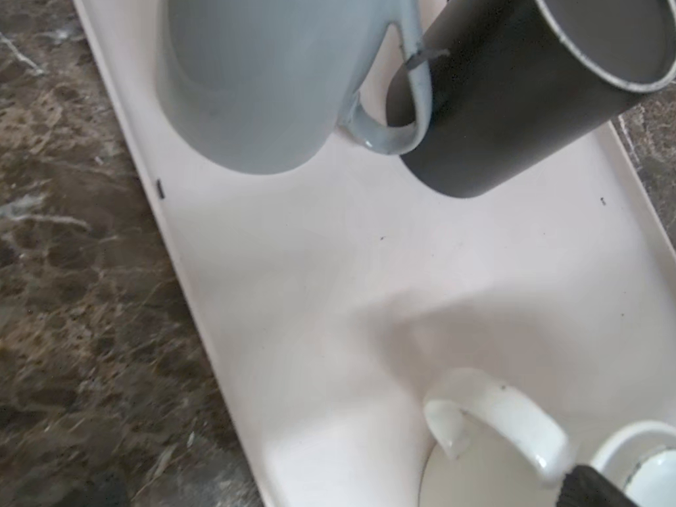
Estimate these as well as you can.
In terms of distance to the camera, between pixel 619,229 and pixel 544,5 the larger belongs to pixel 619,229.
The distance between the lens and pixel 507,126 is 7 inches.
The camera is separated from pixel 146,103 by 7 inches.
